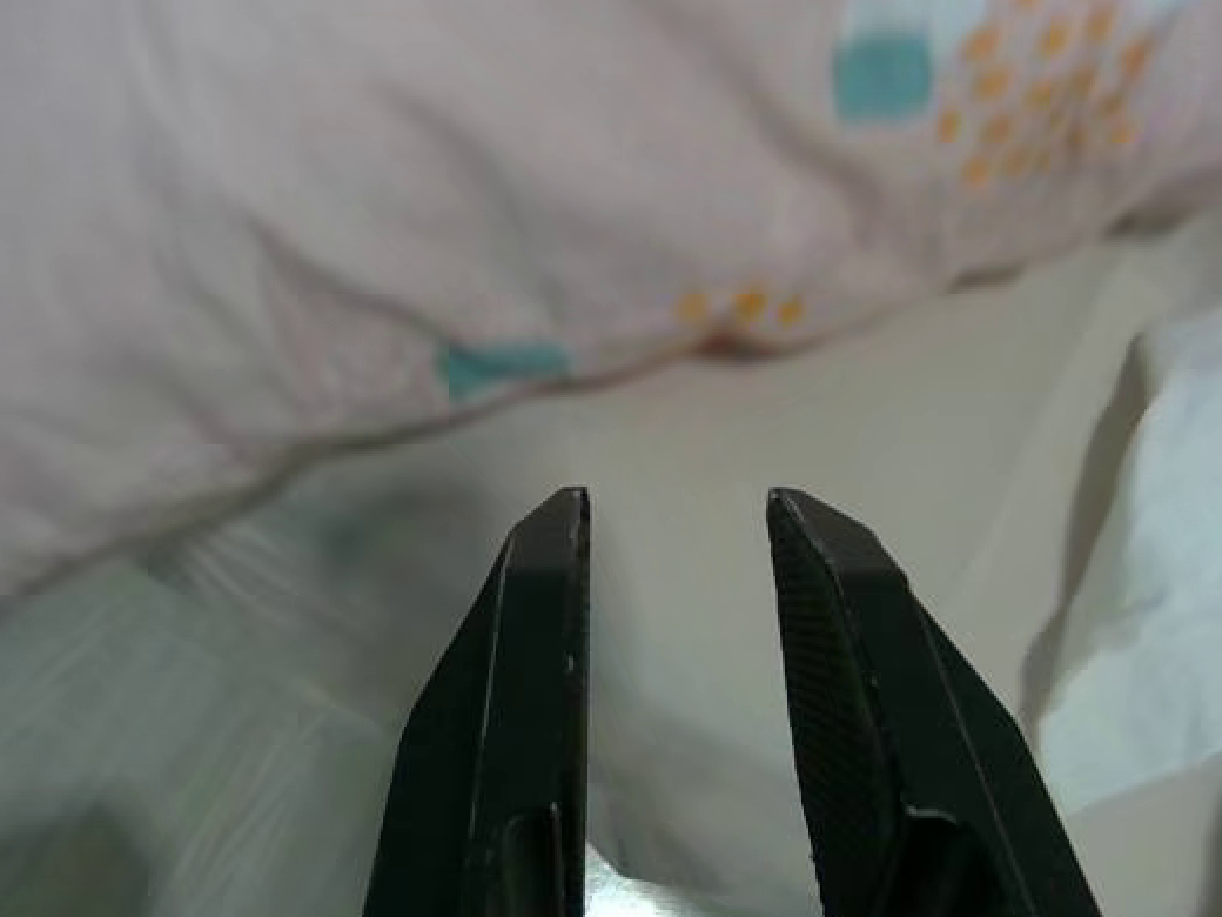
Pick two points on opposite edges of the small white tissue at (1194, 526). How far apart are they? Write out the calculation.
Physical size ~ 14.1 cm
Edges: (1194, 318), (1194, 762)
Size in the image = 762 - 318 = 444 px
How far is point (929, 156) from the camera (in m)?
0.242
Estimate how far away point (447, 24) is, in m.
0.205
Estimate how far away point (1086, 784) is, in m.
0.267
